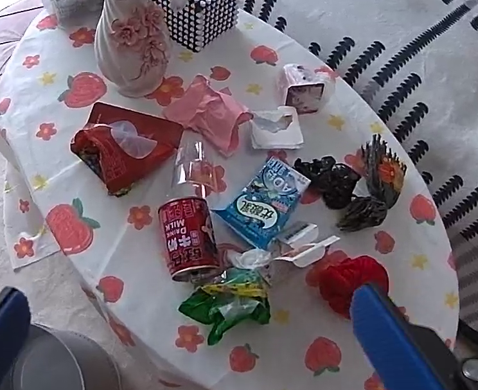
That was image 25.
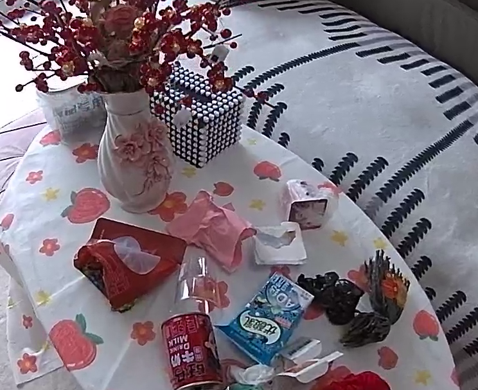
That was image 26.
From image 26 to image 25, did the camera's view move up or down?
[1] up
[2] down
[2] down

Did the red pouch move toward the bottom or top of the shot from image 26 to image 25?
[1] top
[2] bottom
[1] top

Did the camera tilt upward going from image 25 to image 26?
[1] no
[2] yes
[2] yes

